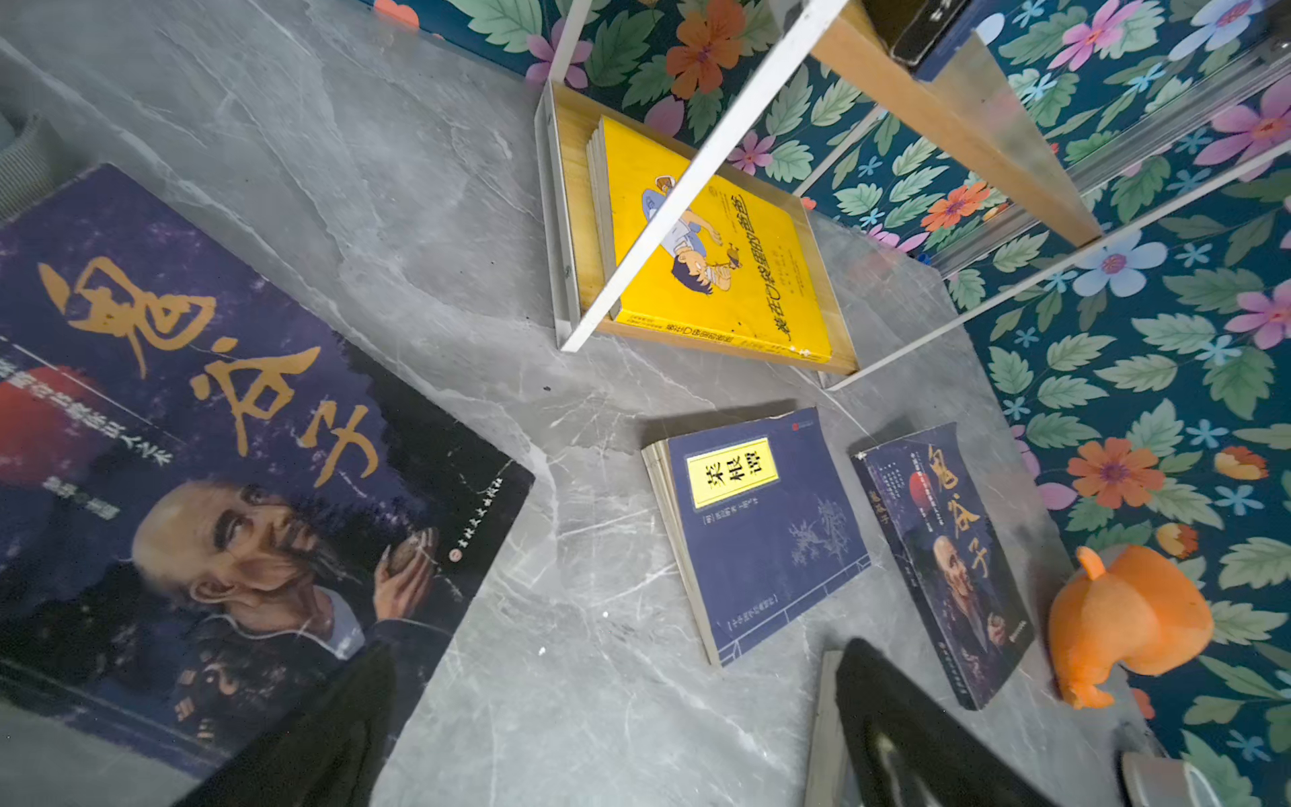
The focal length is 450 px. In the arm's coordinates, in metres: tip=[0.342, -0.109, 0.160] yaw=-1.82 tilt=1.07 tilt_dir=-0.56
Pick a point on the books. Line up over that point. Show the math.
Books: at (760, 537)
Spot straight below the gripper: (456, 681)
Error right in the picture ≈ 0.192 m
Error up in the picture ≈ 0.081 m
Picture right, in the arm's axes = (cos(yaw), sin(yaw)) = (cos(-1.82), sin(-1.82)) = (-0.247, -0.969)
Picture up, in the arm's axes = (-sin(yaw), cos(yaw)) = (0.969, -0.247)
Move = error right × picture right + error up × picture up = 0.192 × (-0.247, -0.969) + 0.081 × (0.969, -0.247) = (0.031, -0.206) m
Goal = tip + move = (0.342, -0.109) + (0.031, -0.206) = (0.373, -0.315) m
Length of the move = √(0.031² + (-0.206)²) = 0.208 m
Lined up already (within 0.02 m)? 0.208 ≥ 0.02, so no
